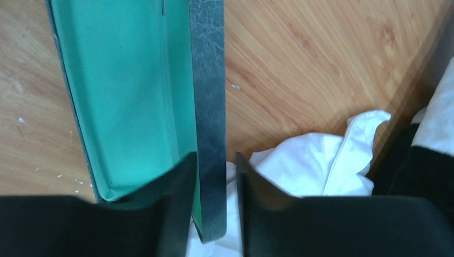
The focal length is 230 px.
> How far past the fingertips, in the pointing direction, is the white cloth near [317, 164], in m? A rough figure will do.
0.06
